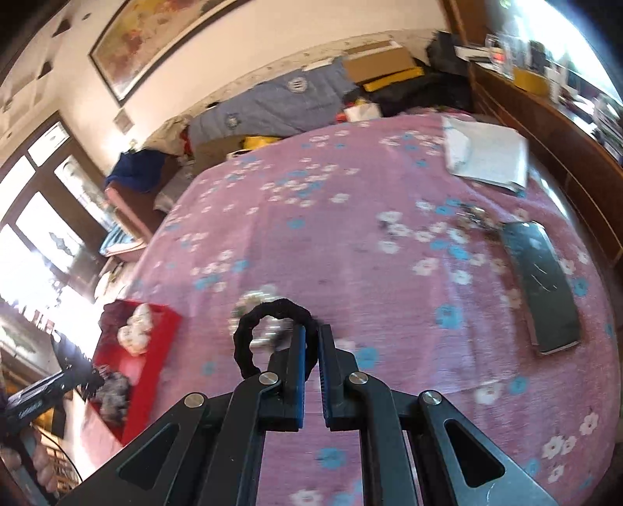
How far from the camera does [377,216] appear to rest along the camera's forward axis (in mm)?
305

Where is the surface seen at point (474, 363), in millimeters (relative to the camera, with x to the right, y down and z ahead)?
(147, 84, 162)

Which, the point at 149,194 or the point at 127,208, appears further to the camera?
the point at 149,194

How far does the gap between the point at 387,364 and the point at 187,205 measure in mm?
614

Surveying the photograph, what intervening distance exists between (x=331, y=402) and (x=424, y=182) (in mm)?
337

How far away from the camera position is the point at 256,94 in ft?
4.374

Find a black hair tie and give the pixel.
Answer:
[268, 334]

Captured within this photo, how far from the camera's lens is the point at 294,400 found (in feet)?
0.236

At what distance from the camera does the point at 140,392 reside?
24.0cm

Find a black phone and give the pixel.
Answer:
(541, 280)

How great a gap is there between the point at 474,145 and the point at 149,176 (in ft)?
6.576

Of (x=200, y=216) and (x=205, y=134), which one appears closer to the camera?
(x=200, y=216)

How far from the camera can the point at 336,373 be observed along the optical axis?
82 millimetres

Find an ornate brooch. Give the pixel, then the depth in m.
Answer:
(474, 218), 0.240 m

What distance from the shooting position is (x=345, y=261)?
0.283 meters

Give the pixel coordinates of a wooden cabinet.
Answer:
(553, 129)

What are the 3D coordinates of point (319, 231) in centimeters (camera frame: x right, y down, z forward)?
(1.6, -5.1, 32.9)

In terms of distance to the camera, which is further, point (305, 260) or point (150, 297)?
point (150, 297)

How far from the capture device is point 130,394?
0.794ft

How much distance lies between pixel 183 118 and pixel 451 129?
2260 mm

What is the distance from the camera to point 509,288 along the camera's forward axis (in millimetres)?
181

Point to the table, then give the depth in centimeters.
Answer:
[349, 202], 34.1 centimeters
